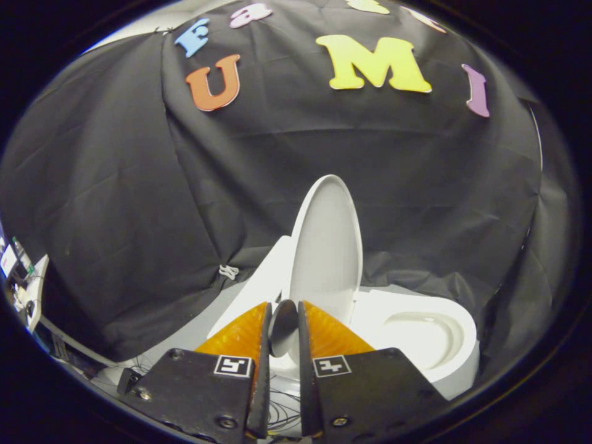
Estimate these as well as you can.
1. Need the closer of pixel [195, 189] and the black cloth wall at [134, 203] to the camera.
black cloth wall at [134, 203]
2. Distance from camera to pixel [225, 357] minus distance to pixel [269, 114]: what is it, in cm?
-71.3
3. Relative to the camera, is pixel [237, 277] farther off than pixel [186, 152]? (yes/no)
Yes
